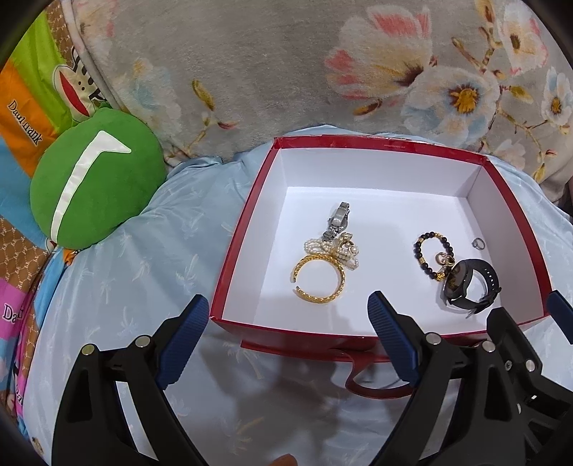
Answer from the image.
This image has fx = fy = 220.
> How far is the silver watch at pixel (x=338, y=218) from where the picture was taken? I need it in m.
Close to 0.279 m.
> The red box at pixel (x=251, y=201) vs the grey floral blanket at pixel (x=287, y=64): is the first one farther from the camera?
No
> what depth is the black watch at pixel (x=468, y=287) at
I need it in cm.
Depth: 16.8 cm.
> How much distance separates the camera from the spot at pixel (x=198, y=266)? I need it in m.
0.280 m from the camera.
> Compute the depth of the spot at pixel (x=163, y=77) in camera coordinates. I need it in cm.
The camera is 28.3 cm from the spot at pixel (x=163, y=77).
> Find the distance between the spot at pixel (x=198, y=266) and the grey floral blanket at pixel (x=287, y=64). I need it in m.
About 0.331 m, straight-line.
